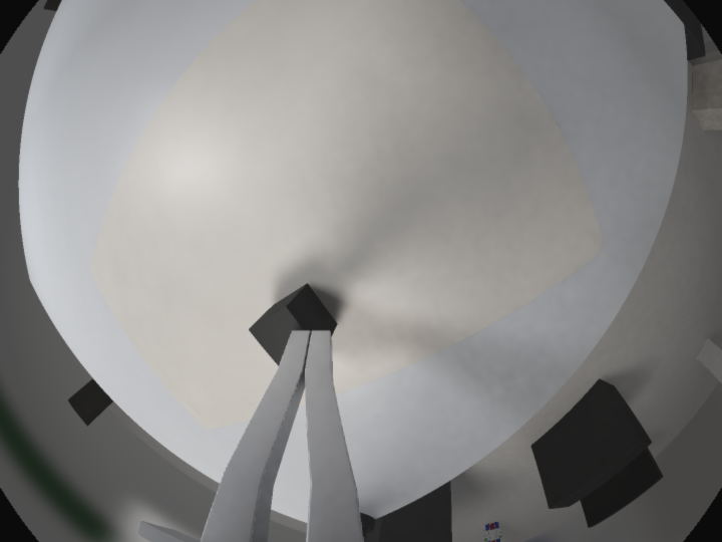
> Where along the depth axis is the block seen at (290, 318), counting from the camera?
12.4 centimeters
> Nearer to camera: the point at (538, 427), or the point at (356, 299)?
The point at (356, 299)
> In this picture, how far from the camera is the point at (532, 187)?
11.1 centimeters
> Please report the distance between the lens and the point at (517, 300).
13.3 centimeters
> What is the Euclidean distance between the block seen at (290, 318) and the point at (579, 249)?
16.6 centimeters
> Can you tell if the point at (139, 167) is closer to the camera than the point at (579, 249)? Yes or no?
No
